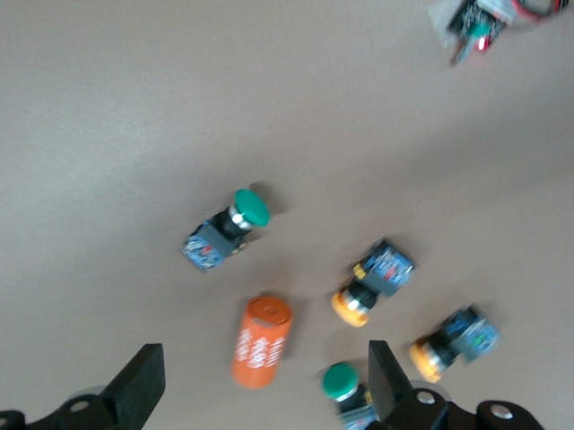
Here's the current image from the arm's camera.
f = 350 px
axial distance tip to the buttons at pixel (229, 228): 14 cm
